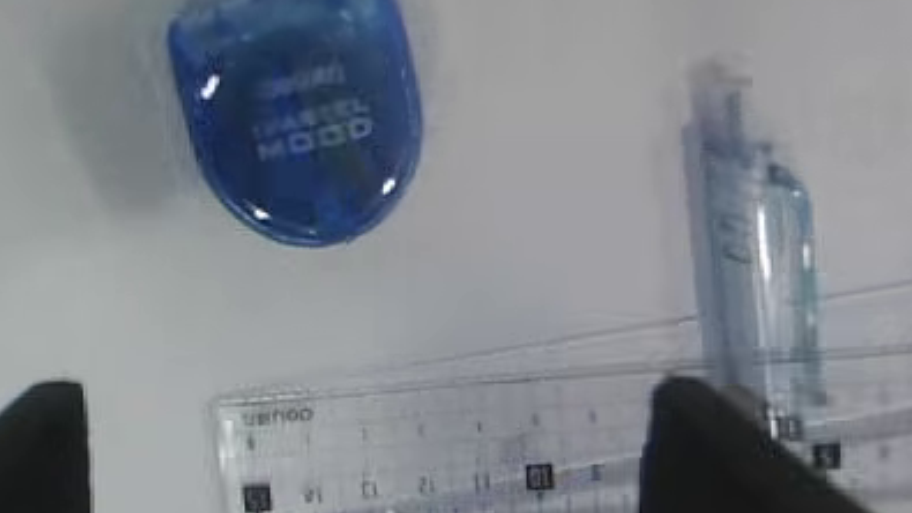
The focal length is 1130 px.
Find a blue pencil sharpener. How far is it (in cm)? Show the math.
Position in the image: (292, 61)
Opposite edges: (187, 117), (413, 72)
Apparent size = √((413 − 187)² + (117 − 72)²) = 230 px
Real size ≈ 3.5 cm
Depth = focal length × real size ÷ apparent size = 1130 × 3.5 ÷ 230 = 17.2 cm
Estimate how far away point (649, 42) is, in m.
0.193
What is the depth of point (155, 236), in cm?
18.8
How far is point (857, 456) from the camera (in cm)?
20.8
